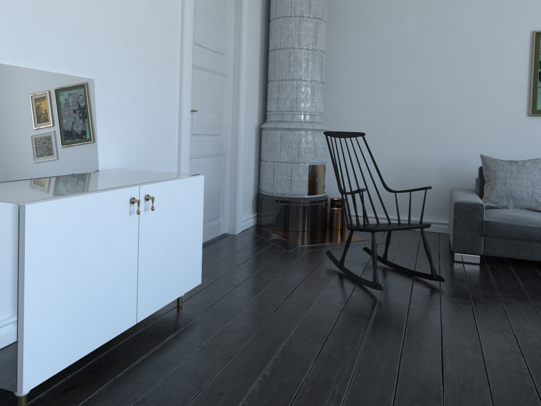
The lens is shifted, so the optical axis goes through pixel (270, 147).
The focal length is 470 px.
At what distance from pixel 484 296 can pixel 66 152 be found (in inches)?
102

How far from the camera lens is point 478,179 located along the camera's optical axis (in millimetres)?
4349

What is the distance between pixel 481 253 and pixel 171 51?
9.15 ft

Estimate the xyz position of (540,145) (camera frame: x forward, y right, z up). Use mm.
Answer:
(4478, 2596, 23)

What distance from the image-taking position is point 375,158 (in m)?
5.00

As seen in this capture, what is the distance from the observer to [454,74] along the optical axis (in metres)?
4.72

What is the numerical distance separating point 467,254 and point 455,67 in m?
1.98

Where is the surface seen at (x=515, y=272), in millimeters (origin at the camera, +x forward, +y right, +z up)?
(3449, 1819, -926)

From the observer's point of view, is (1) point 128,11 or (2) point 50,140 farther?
(1) point 128,11

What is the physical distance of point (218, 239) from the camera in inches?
164

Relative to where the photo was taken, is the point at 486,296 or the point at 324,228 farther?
the point at 324,228

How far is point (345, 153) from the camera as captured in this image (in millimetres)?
5113

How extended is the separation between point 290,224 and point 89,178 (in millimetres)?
3166

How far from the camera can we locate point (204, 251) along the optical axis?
3.76m

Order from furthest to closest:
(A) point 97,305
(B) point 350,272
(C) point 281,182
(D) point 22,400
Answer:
1. (C) point 281,182
2. (B) point 350,272
3. (A) point 97,305
4. (D) point 22,400

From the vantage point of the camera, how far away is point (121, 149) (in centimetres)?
278

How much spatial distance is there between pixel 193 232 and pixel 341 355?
97 cm

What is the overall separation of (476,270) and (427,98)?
1961mm

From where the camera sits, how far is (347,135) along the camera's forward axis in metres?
3.72

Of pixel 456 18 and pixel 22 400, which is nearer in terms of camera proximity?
pixel 22 400

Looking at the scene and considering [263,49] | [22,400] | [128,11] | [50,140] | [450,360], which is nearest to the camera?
[22,400]

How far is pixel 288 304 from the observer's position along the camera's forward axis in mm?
2671

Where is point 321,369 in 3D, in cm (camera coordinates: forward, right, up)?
(195, 21, -93)
